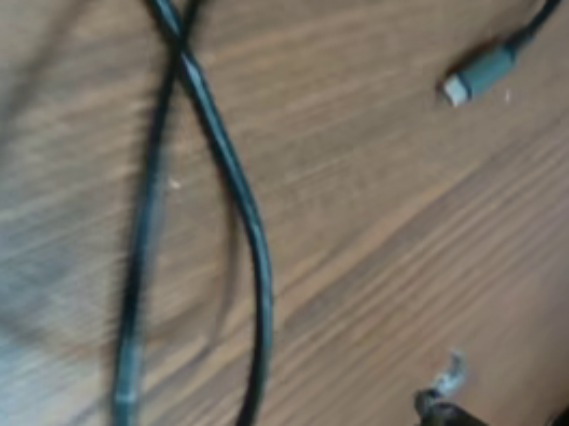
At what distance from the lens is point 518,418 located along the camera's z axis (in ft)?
1.336

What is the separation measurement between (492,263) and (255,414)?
0.451 ft

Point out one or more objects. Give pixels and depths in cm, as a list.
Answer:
- silver-tipped plug (481, 76): 26.7 cm

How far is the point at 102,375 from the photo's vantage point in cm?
18.9

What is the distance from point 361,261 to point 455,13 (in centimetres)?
9.0

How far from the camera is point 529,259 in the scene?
13.85 inches

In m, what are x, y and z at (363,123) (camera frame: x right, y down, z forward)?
(0.024, -0.029, 0.232)

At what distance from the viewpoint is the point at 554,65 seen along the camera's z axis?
307 millimetres

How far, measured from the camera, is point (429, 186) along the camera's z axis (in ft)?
0.890

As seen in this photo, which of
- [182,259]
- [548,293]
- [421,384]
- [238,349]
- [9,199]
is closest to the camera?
[9,199]

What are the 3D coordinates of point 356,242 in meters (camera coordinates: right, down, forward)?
(0.023, 0.010, 0.252)

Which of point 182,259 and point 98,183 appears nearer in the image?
point 98,183

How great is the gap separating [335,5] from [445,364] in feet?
0.605

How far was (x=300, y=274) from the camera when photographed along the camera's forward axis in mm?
235

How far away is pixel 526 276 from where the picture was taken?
0.356 metres

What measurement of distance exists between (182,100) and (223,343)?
8.2cm

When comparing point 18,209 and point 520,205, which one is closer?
point 18,209

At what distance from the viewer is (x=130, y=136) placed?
0.169m
